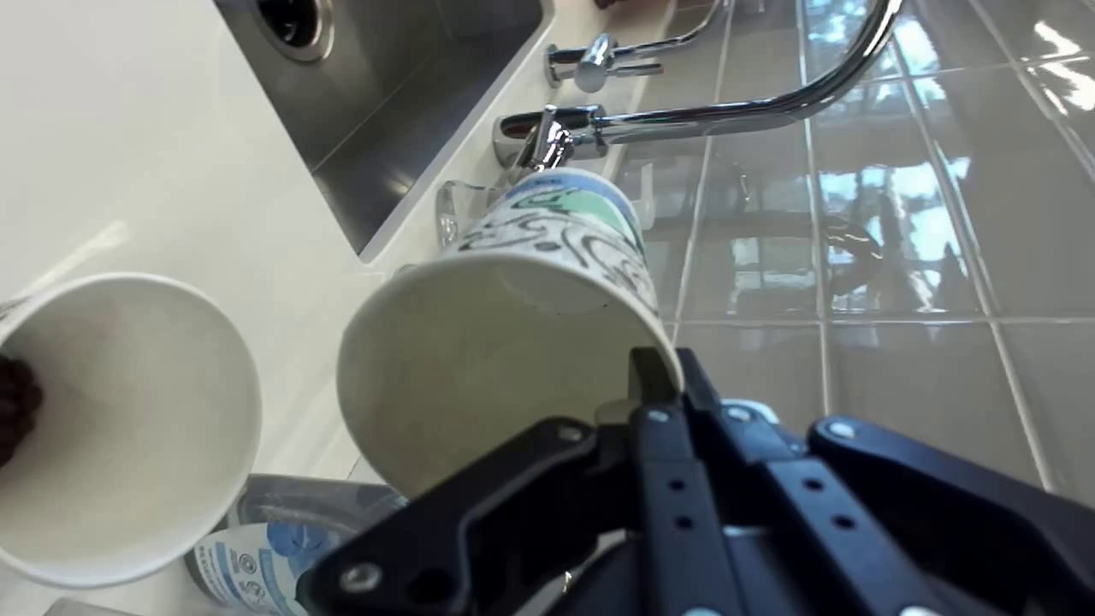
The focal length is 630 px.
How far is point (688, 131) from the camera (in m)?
0.63
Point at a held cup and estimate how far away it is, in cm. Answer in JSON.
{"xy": [559, 228], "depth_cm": 16.2}
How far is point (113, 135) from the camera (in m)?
0.28
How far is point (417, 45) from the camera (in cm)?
82.1
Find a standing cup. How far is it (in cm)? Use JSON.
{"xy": [162, 427], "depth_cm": 22.6}
